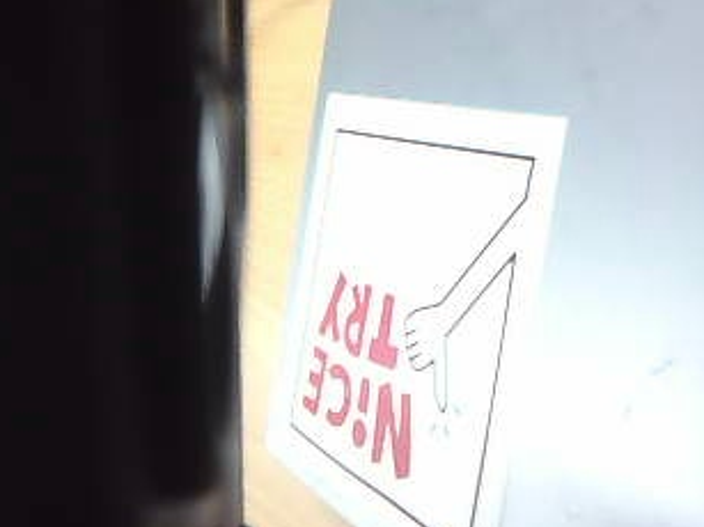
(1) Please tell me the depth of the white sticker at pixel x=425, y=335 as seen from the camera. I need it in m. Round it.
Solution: 0.22
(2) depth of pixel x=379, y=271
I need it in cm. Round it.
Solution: 24
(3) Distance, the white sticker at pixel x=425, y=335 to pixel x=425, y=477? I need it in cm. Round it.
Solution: 3
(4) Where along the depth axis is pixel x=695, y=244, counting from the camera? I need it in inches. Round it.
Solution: 6
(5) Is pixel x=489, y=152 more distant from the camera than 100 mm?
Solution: yes
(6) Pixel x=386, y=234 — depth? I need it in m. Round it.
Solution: 0.24
